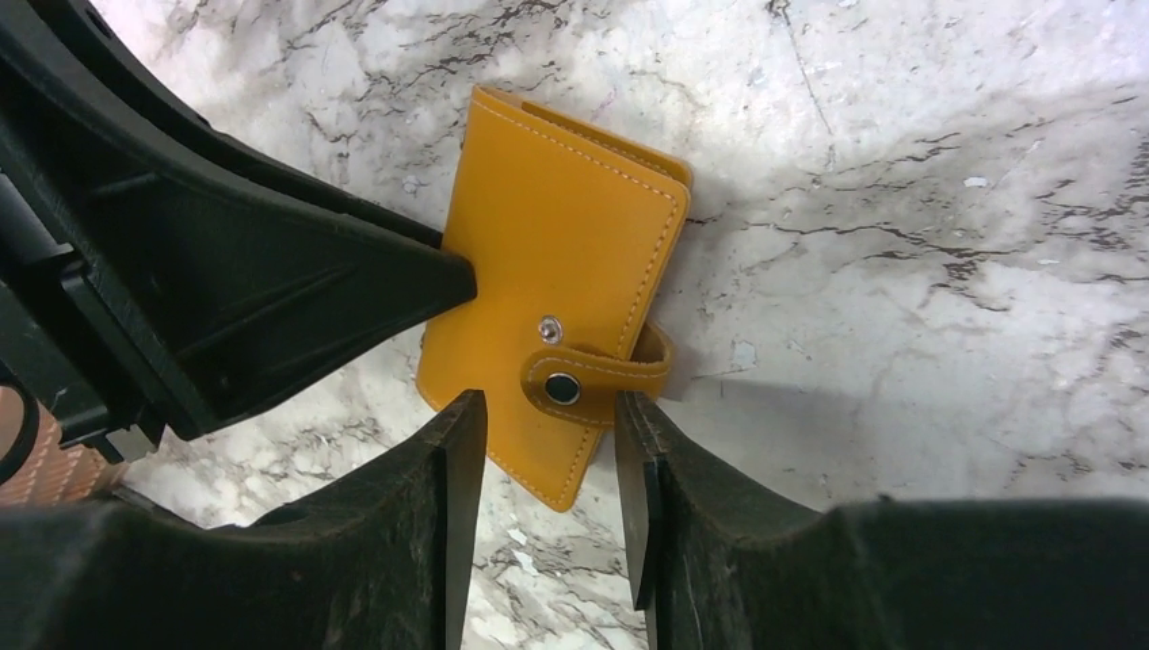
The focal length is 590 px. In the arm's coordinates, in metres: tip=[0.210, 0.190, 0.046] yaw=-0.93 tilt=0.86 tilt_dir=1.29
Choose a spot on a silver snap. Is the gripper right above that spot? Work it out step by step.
Silver snap: pixel (548, 325)
Where the gripper would land: (566, 394)
Offset right in the image ≈ -0.014 m
Offset up in the image ≈ 0.015 m
Image right, in the arm's axes = (cos(yaw), sin(yaw)) = (cos(-0.93), sin(-0.93)) = (0.598, -0.802)
Image up, in the arm's axes = (-sin(yaw), cos(yaw)) = (0.802, 0.598)
Move = offset right * image right + offset up * image up = -0.014 * (0.598, -0.802) + 0.015 * (0.802, 0.598) = (0.004, 0.020) m
New position = tip + move = (0.210, 0.190) + (0.004, 0.020) = (0.214, 0.210) m
Length of the move = sqrt(0.004^2 + 0.020^2) = 0.02040 m
Lined up (within 0.02 m)? 0.02040 >= 0.02, so no
